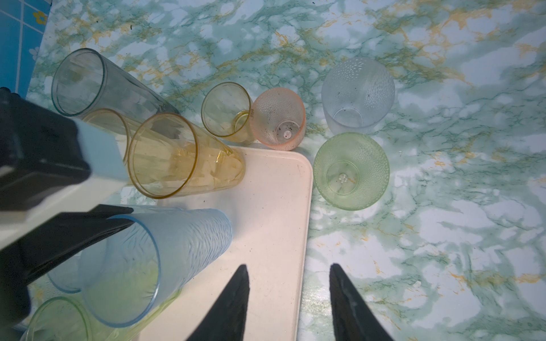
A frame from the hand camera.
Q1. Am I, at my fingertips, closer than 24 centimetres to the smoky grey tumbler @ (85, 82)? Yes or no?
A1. No

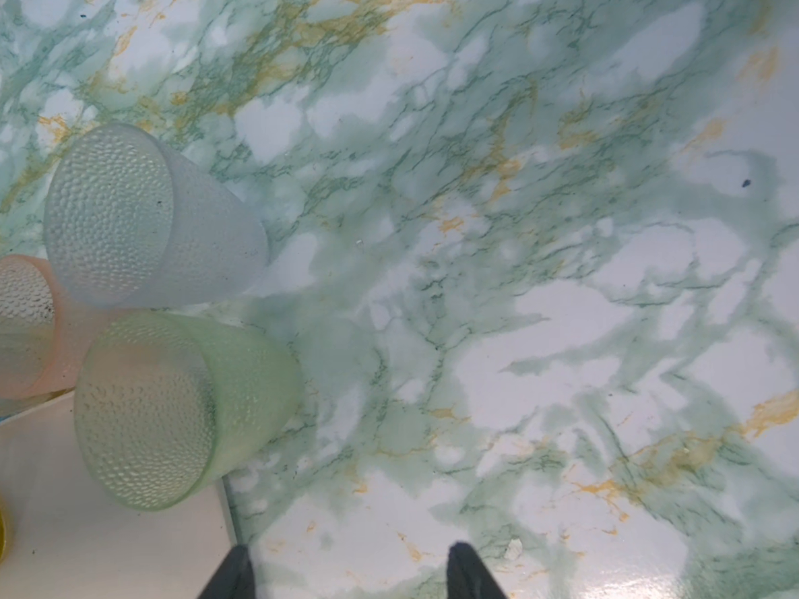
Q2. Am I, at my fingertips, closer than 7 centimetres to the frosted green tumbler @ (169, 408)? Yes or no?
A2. No

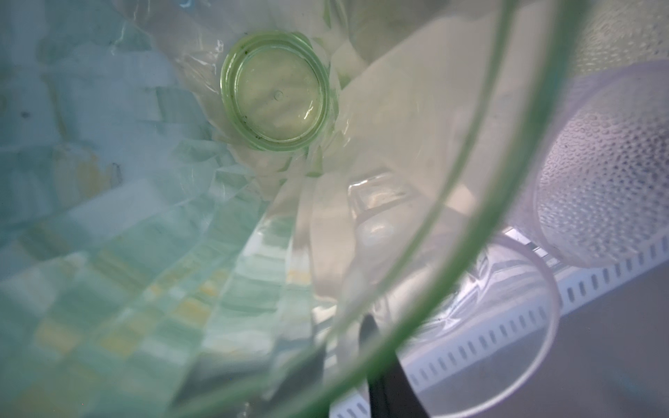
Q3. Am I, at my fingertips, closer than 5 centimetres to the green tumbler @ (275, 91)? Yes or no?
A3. No

